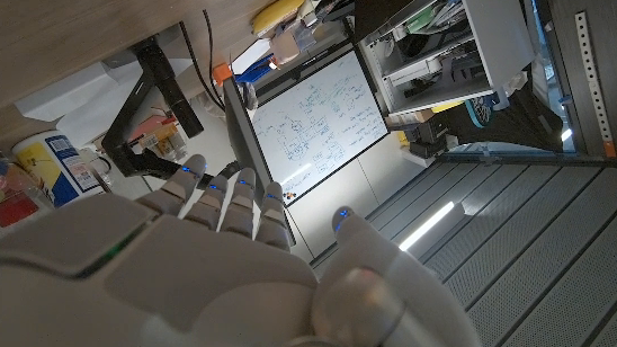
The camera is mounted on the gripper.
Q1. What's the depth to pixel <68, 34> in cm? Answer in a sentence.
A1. I'd say 29 centimeters.

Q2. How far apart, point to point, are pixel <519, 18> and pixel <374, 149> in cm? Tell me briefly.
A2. About 133 centimeters, straight-line.

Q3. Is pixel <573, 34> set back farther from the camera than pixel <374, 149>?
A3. Nope

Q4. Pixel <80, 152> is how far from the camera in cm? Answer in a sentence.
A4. I'd say 78 centimeters.

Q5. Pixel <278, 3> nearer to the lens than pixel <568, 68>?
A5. Yep

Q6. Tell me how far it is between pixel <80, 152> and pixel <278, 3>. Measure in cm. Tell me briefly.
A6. Straight line: 80 centimeters.

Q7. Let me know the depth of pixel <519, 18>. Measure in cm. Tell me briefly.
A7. 169 centimeters.

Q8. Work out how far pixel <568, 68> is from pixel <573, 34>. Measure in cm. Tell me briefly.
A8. Roughly 21 centimeters.

